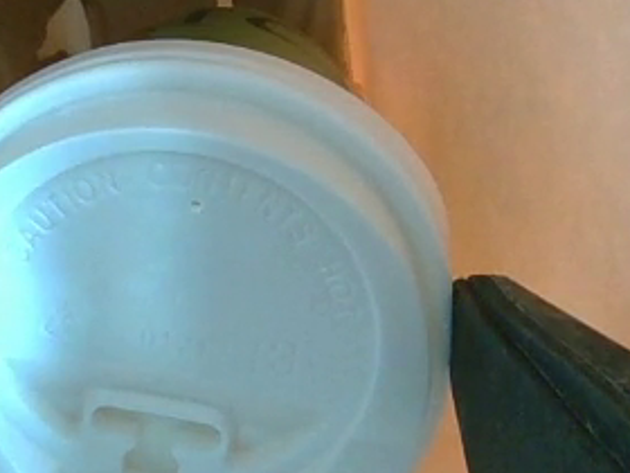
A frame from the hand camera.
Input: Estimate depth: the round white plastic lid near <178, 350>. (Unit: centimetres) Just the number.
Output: 14.1
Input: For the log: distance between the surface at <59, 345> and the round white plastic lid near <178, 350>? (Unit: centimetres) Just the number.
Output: 1.7
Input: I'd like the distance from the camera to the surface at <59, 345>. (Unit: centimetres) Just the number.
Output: 14.0
